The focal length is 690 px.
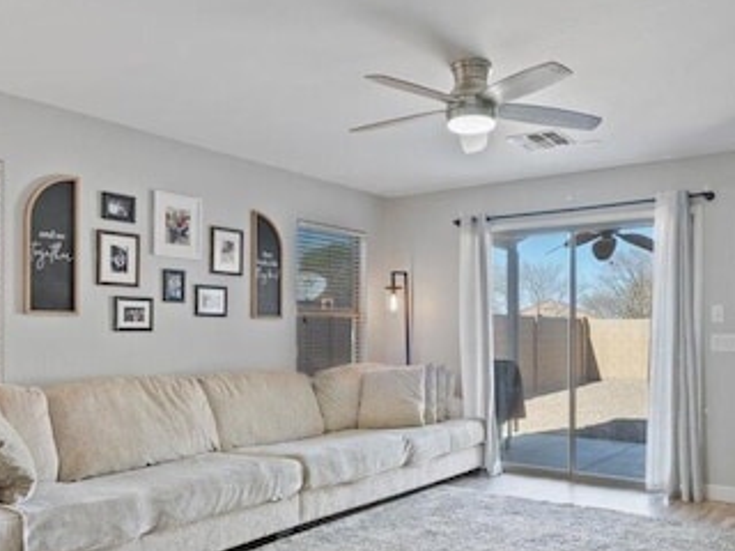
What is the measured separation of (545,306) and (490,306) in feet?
1.51

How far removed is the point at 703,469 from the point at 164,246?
4.04 metres

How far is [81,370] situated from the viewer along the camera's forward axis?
4.16 metres

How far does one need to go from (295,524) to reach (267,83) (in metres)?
2.43

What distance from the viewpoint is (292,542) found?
371cm

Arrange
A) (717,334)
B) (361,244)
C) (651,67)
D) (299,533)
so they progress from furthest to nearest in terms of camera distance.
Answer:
(361,244) > (717,334) > (299,533) > (651,67)

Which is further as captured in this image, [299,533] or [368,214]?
[368,214]

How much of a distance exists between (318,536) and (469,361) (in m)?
2.37

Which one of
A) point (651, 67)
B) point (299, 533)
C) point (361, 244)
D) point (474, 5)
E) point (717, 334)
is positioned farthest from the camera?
point (361, 244)

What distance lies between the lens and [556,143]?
454cm

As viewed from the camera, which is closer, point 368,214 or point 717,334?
point 717,334

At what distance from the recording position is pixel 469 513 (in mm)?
4286

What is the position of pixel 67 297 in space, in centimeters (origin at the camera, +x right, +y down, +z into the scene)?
(-172, 15, 414)

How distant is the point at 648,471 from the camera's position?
4814 millimetres

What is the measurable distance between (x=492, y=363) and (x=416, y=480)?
1.34m

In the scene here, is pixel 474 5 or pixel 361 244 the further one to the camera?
pixel 361 244

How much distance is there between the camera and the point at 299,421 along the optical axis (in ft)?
16.2

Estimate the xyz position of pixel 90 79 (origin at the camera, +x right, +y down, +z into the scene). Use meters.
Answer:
(-1.38, -0.97, 3.73)

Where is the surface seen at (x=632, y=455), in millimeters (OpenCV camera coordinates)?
(2096, 1424, 5193)

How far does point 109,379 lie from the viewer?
13.5ft

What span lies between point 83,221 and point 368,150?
1886 millimetres

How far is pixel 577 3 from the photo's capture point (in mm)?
2724

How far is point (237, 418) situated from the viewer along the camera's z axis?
4549mm
